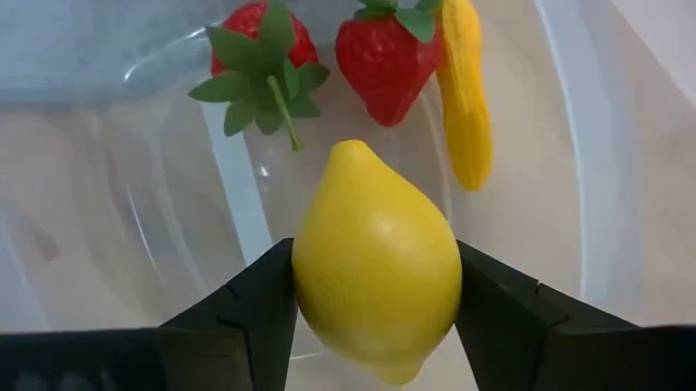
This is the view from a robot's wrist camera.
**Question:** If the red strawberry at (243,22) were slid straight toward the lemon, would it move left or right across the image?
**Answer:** right

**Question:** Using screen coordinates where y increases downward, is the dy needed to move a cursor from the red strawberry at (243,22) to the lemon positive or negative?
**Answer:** positive

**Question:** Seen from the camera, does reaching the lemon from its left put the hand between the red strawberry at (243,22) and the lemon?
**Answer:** yes

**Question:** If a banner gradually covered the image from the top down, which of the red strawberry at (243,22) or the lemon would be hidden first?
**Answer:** the red strawberry

